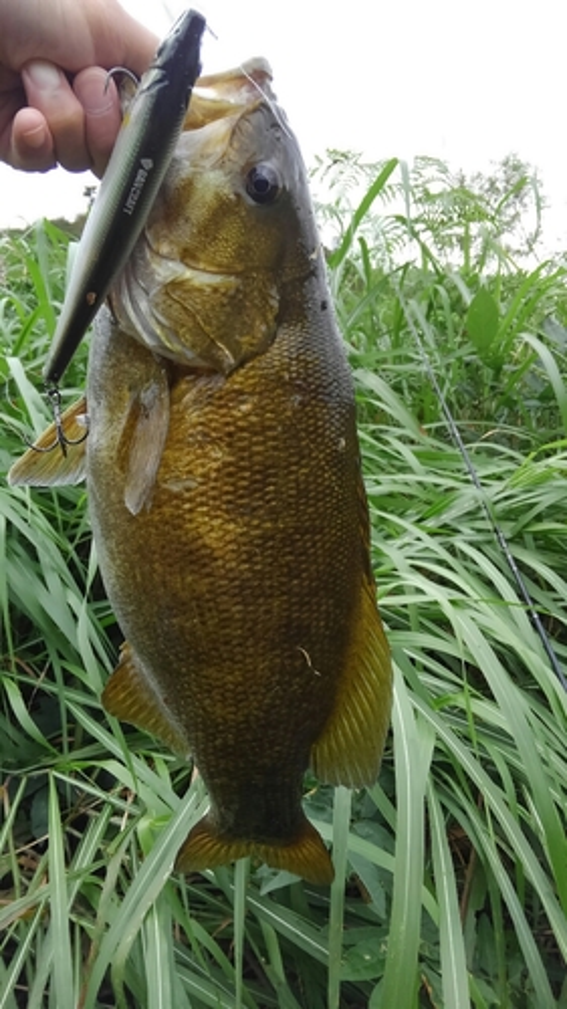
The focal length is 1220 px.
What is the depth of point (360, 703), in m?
0.473
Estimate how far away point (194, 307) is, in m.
0.432
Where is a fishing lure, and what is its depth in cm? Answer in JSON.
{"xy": [128, 184], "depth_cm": 38.0}
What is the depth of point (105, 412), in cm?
44.4
